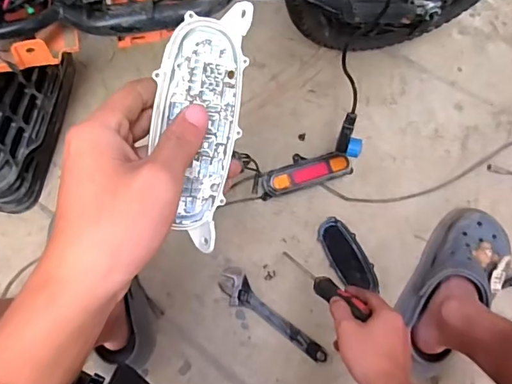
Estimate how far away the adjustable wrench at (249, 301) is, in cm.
69.5
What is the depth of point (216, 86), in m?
0.271
